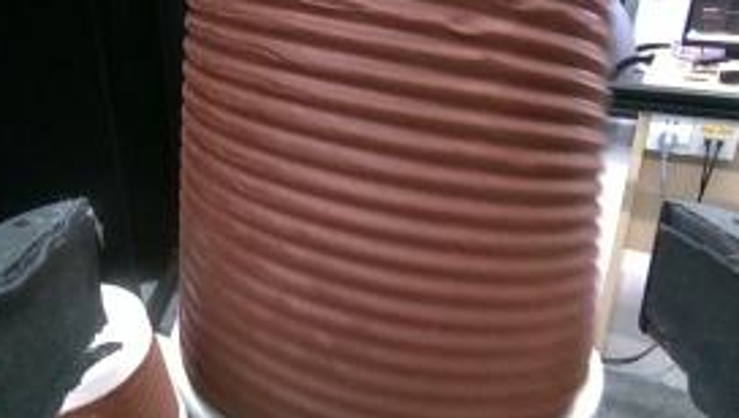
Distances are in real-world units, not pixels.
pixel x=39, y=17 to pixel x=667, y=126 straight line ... 1.34 meters
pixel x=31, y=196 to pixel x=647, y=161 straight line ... 1.36 meters
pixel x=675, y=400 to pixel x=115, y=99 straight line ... 1.54 meters
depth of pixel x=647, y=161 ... 1.43 meters
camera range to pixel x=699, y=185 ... 1.39 meters
